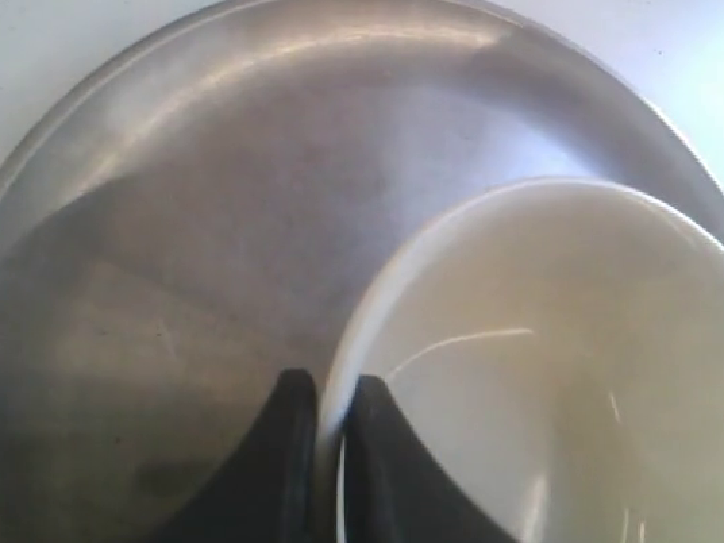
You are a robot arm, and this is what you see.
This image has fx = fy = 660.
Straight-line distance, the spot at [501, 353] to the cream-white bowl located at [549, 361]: 0.5 inches.
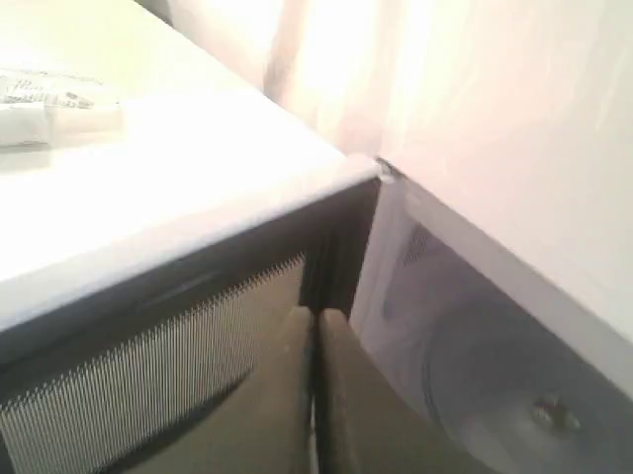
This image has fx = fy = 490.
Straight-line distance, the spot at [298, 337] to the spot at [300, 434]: 1.2 inches.
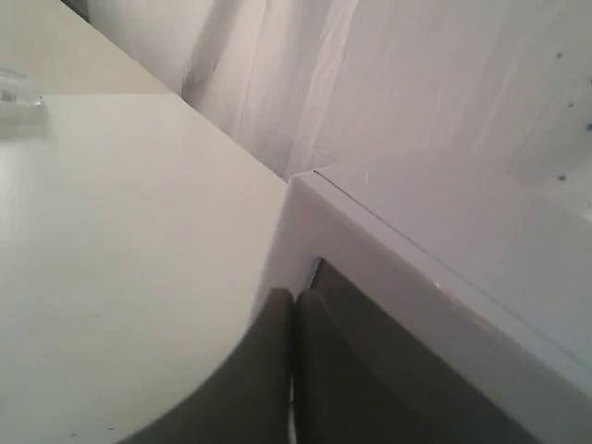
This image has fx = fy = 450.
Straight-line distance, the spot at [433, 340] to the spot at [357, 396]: 10.1 inches.
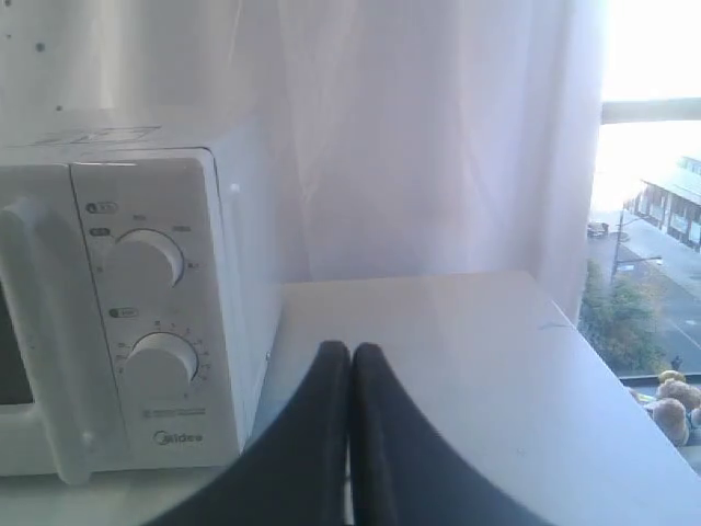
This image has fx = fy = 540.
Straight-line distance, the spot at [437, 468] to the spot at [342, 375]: 1.2 inches.
